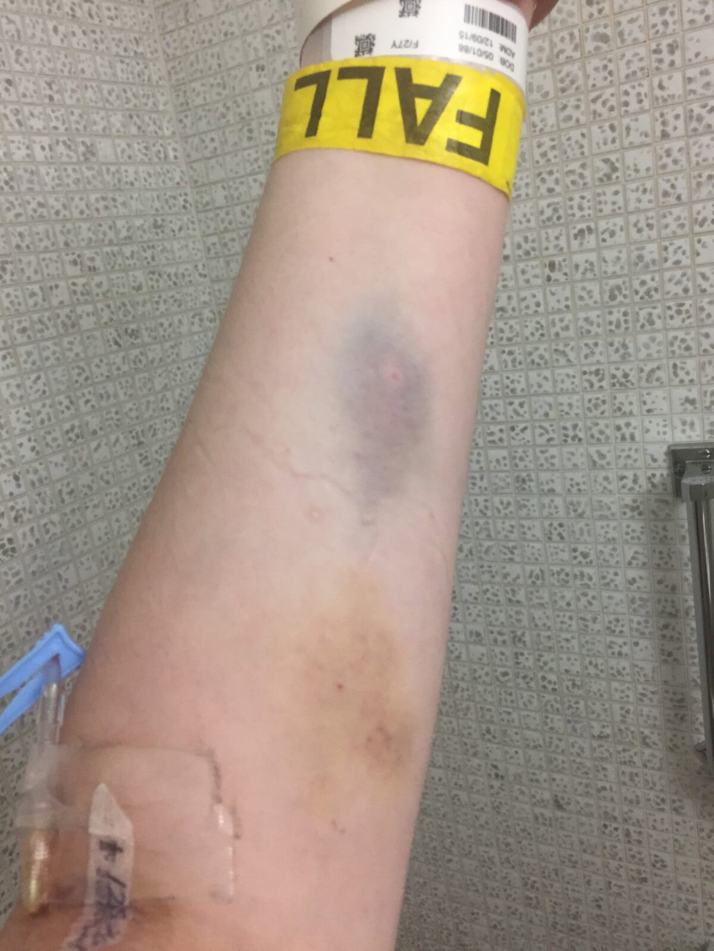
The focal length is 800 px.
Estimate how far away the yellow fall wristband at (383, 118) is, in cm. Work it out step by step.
Edges: (283, 97), (521, 133)
Real size ≈ 6.6 cm
Size in pixels = √((521 - 283)² + (133 - 97)²) = 241 px
Depth = focal length · real size / size in pixels = 800 · 6.6 / 241 = 21.9 cm
